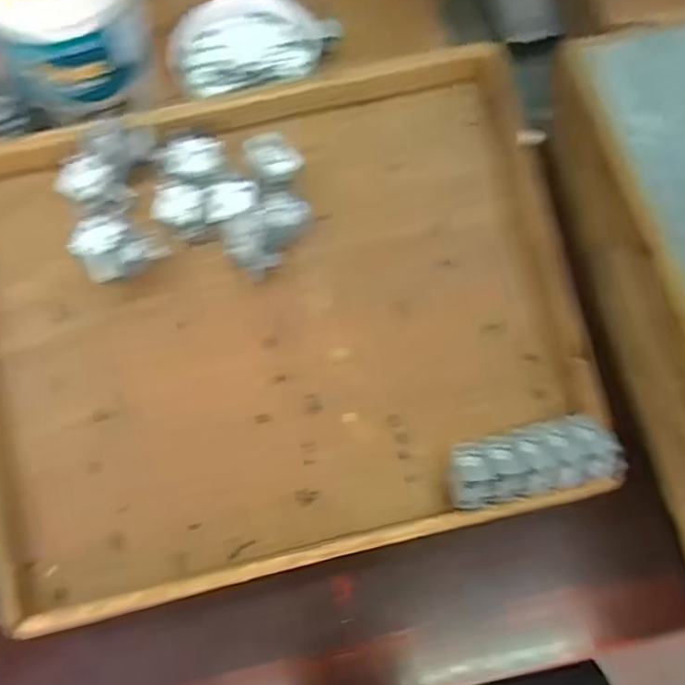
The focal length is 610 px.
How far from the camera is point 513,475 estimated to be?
0.460 metres

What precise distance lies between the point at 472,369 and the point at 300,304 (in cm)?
15.6

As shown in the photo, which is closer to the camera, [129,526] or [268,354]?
[129,526]

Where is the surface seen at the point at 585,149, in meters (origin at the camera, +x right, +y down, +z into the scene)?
(0.191, -0.147, 0.527)

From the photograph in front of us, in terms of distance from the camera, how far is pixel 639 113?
54.0 centimetres

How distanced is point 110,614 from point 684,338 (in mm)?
471

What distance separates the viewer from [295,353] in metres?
0.518

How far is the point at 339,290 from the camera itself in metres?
0.533

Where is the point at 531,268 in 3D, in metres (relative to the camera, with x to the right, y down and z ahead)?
(0.158, -0.057, 0.540)

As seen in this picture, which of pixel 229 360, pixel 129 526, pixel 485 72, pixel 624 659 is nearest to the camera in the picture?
pixel 129 526

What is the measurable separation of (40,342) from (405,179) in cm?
33.3

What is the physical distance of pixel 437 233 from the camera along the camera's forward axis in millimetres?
545

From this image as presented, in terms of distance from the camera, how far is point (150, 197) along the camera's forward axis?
20.78 inches

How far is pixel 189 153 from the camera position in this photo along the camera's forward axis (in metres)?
0.526

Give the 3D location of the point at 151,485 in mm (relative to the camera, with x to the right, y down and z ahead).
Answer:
(-155, 117, 467)

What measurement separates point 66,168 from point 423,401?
1.156ft

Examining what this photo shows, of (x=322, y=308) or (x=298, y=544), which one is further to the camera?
(x=322, y=308)

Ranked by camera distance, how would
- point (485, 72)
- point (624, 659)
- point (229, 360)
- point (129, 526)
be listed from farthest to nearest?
point (624, 659)
point (485, 72)
point (229, 360)
point (129, 526)

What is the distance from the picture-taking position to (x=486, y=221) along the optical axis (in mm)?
545

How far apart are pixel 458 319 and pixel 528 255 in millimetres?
80

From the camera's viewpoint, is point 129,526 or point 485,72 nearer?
point 129,526

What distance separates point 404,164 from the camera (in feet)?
1.812

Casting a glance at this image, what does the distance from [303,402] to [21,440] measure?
0.230m
